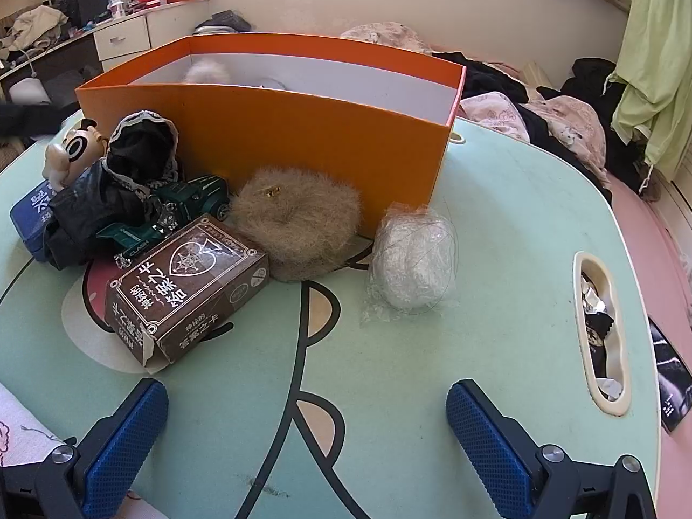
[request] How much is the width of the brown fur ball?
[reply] 52 mm.
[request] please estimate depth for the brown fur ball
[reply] 128 mm.
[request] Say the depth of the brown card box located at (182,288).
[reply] 117 mm.
